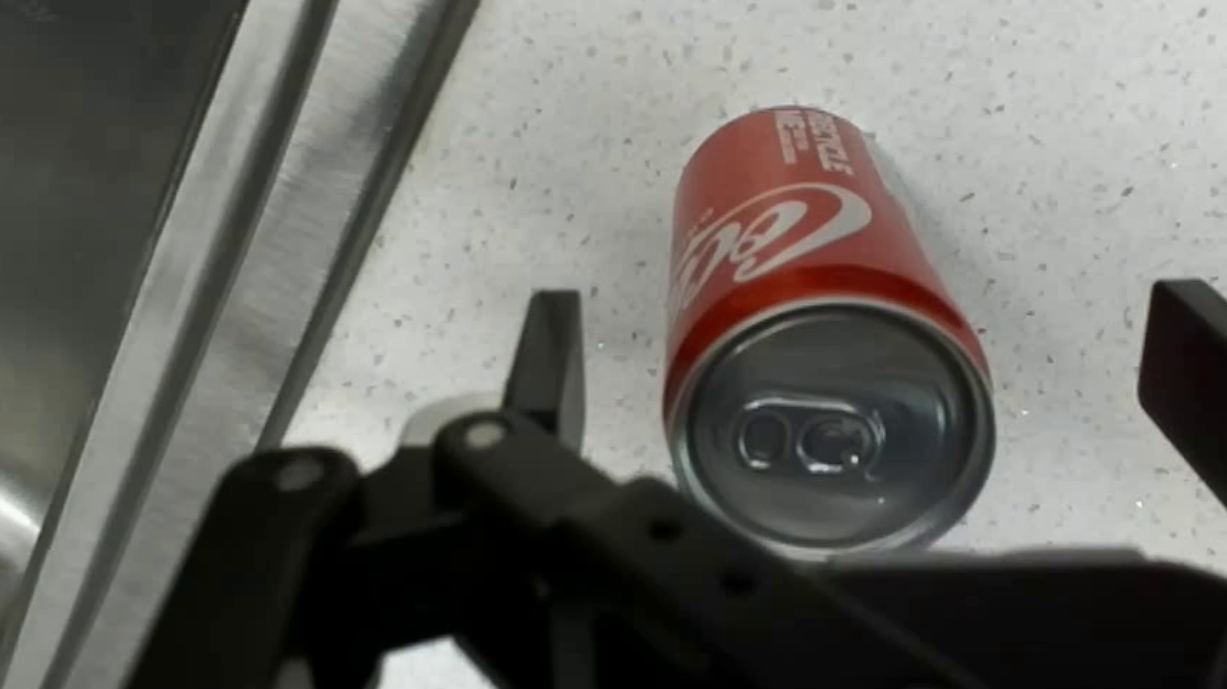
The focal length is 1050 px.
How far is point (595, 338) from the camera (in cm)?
29.1
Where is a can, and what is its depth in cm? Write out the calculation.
Position in the image: (824, 380)
Edges: (668, 346), (962, 314)
Size in the image = √((962 − 668)² + (346 − 314)²) = 296 px
True size ≈ 5.0 cm
Depth = focal length × true size / size in the image = 1050 × 5.0 / 296 = 17.7 cm
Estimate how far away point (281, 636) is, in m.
0.086
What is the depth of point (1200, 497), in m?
0.307
